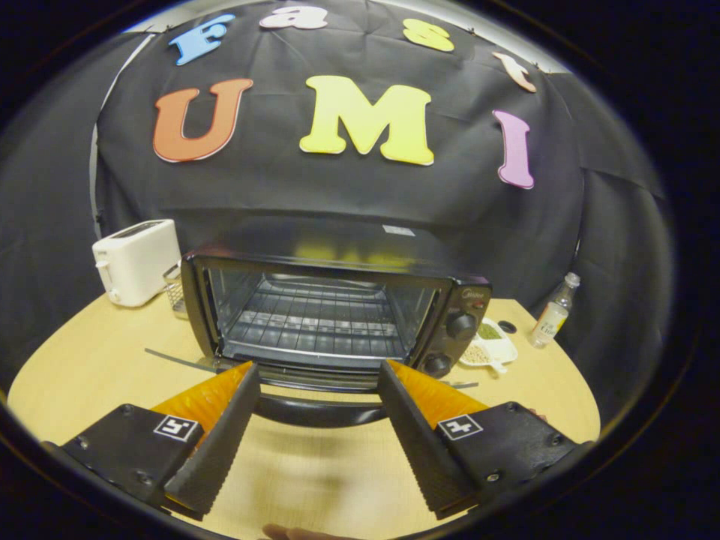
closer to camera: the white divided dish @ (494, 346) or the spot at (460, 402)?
the spot at (460, 402)

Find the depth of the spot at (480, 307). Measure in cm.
25.0 cm

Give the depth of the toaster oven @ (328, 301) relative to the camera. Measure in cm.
43.4 cm

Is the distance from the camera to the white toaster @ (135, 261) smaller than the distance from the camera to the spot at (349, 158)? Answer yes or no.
yes

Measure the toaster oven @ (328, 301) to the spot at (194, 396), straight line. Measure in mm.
354 mm

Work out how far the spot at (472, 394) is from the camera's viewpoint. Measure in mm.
304 mm

